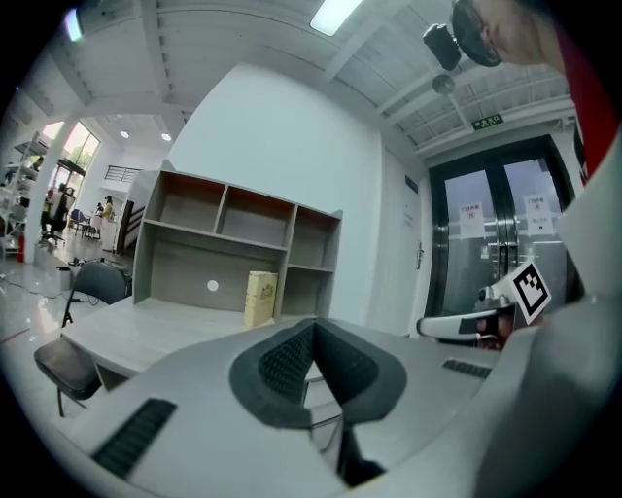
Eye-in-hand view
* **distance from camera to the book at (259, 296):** 52.2 cm.
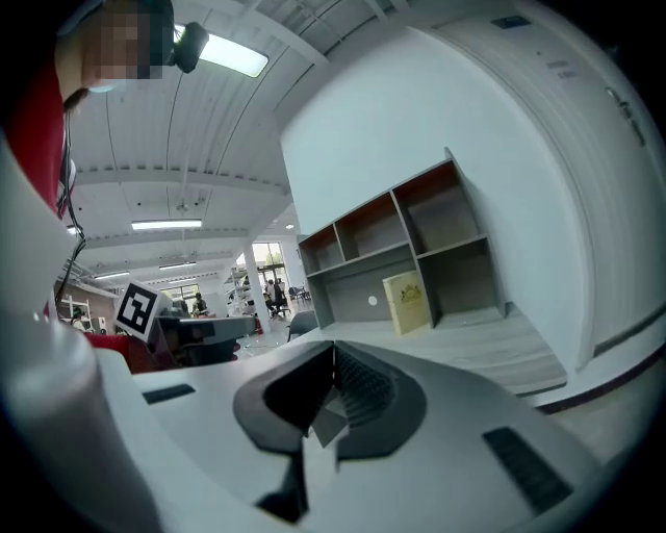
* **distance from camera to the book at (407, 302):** 54.2 cm.
